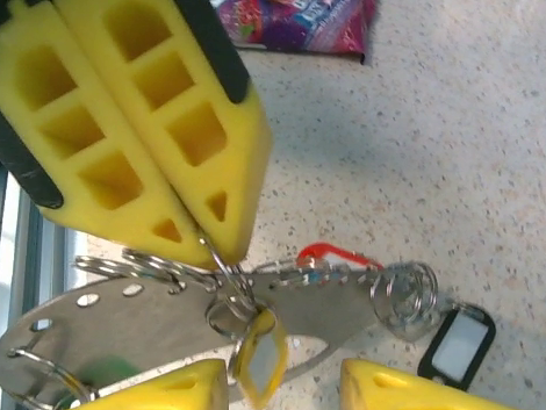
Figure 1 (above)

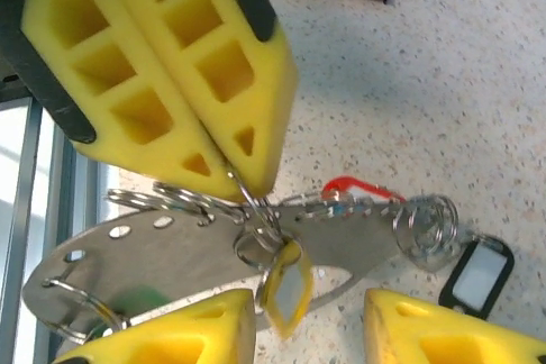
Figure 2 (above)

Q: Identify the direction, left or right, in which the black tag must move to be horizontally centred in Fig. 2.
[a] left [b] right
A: a
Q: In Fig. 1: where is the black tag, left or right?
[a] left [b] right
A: b
